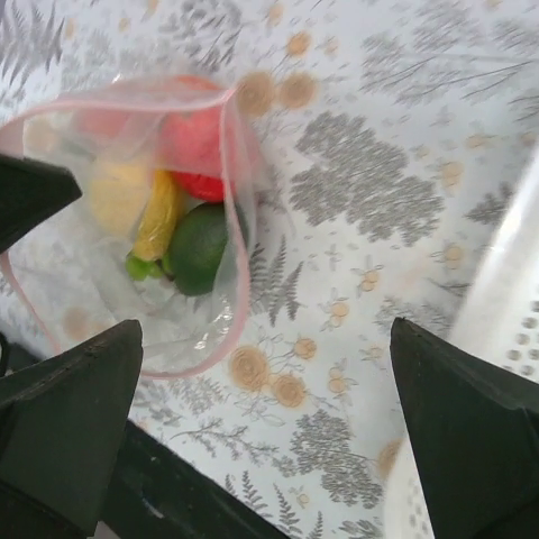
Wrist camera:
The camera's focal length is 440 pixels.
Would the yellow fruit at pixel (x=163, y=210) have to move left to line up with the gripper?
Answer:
no
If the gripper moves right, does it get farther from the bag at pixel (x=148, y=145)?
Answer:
yes
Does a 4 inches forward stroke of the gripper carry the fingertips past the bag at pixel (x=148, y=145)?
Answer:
no
